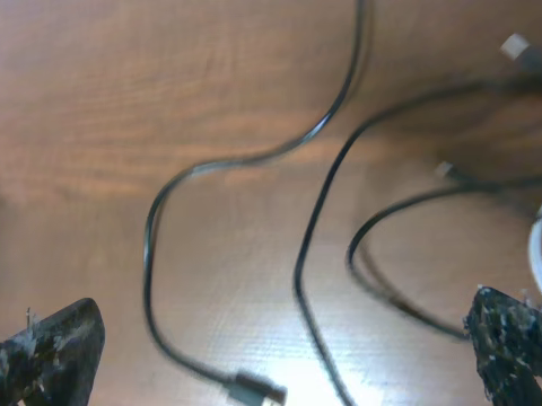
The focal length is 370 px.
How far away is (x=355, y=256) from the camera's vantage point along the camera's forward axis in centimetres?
24.8

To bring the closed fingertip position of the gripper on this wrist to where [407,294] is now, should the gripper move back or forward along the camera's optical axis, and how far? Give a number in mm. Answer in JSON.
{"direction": "forward", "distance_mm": 140}

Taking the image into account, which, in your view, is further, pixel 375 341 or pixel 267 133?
pixel 267 133

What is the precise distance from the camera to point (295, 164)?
267 mm

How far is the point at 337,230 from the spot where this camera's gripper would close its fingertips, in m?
0.165

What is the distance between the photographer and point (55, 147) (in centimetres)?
33.7

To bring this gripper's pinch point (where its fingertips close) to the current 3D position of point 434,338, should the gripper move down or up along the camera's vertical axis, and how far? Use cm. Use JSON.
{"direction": "down", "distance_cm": 5.1}

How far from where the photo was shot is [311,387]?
0.247m

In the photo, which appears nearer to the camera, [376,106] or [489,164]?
[489,164]

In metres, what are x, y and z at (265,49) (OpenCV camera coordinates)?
(-0.004, -0.119, 0.283)

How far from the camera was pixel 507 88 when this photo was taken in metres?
0.229

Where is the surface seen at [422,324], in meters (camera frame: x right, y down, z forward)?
(0.097, 0.077, 0.230)

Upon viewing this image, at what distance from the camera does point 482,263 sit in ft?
0.734

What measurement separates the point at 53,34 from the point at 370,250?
0.354 m

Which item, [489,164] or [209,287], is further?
[209,287]

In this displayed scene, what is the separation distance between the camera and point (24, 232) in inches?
13.32

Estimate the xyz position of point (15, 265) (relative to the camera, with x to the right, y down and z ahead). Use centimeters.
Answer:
(-23.5, 5.8, 33.8)

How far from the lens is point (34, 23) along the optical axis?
1.183 feet

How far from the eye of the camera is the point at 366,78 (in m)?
0.257

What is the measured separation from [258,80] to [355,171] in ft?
0.341

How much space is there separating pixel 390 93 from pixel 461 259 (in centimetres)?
12.0

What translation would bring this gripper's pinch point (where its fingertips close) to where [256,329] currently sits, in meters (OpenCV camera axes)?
(-0.011, 0.057, 0.168)

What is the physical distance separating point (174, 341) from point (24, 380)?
228 mm

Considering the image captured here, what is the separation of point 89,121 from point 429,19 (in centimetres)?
28.7

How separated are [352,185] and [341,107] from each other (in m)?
0.057
